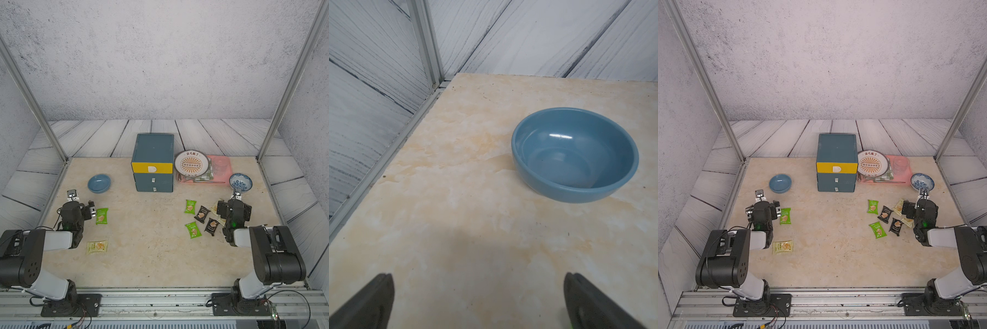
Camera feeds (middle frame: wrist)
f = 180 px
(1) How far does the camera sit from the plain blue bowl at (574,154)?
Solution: The z-distance from the camera to the plain blue bowl at (574,154) is 9 in.
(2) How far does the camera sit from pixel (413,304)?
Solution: The z-distance from the camera to pixel (413,304) is 5 in.
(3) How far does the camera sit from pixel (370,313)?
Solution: The z-distance from the camera to pixel (370,313) is 3 in.
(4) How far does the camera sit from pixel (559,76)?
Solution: The z-distance from the camera to pixel (559,76) is 16 in.
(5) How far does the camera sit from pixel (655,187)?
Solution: The z-distance from the camera to pixel (655,187) is 8 in.
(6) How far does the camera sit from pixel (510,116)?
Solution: The z-distance from the camera to pixel (510,116) is 11 in.
